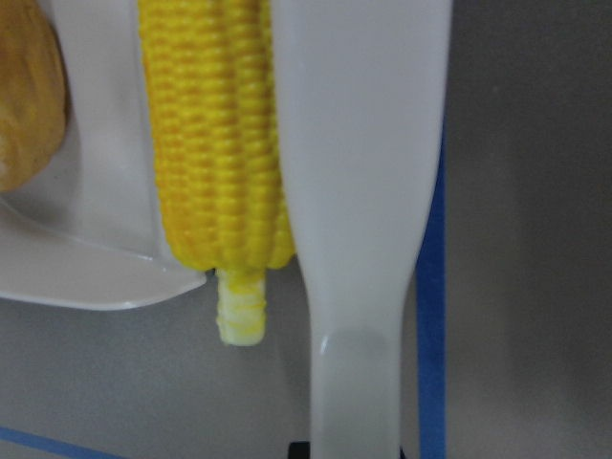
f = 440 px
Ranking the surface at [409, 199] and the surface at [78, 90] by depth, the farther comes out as the surface at [78, 90].
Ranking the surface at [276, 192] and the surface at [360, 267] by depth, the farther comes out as the surface at [276, 192].
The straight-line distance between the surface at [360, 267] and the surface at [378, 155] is 0.025m.
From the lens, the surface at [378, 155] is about 0.091m away.
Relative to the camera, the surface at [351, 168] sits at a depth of 0.092m.
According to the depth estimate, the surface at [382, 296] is 0.100m from the camera.
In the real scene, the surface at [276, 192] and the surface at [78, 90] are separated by 0.118m, point to point.
